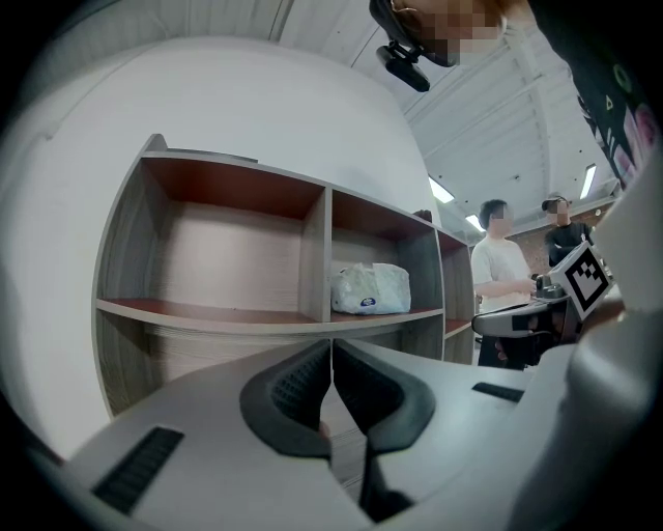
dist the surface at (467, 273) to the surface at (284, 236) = 62.1 centimeters
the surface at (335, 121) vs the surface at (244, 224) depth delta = 18.9 centimeters
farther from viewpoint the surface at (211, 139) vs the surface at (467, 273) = the surface at (467, 273)
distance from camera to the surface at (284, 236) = 32.6 centimeters
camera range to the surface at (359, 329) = 36.4 centimeters
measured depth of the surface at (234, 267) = 27.3 centimeters
